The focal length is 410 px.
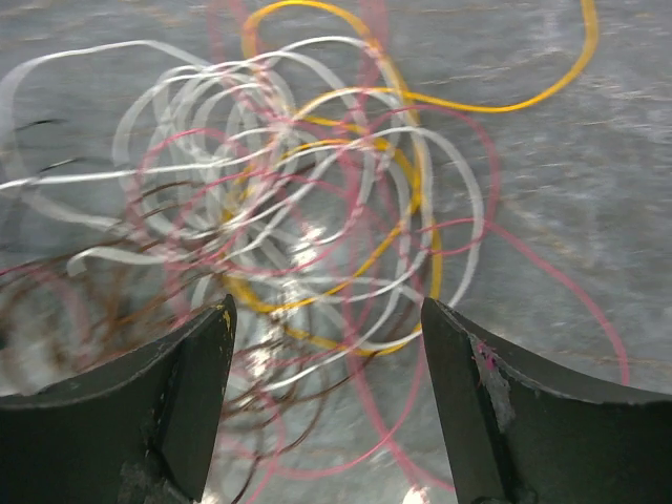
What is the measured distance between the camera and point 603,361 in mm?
175

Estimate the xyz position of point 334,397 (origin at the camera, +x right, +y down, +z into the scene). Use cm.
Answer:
(0.0, 7.1, 20.1)

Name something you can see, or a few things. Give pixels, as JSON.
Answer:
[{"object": "yellow cable", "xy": [417, 197]}]

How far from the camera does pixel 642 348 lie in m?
0.17

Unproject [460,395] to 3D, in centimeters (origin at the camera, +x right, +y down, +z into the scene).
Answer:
(3.3, 3.7, 10.7)

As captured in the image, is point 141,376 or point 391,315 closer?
point 141,376

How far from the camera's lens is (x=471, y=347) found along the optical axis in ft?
0.32

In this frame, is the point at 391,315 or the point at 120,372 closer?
the point at 120,372

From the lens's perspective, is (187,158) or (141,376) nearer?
(141,376)

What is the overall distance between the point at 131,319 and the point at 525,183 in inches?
8.52

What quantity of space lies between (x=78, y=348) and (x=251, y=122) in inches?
6.50

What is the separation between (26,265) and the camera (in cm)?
25.0

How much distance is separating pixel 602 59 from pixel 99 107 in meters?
0.27

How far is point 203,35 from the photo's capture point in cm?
22.9

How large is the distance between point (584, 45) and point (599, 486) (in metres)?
0.19

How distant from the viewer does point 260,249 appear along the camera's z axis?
0.21 metres

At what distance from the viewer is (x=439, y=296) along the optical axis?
19.2 cm

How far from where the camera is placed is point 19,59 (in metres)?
0.26
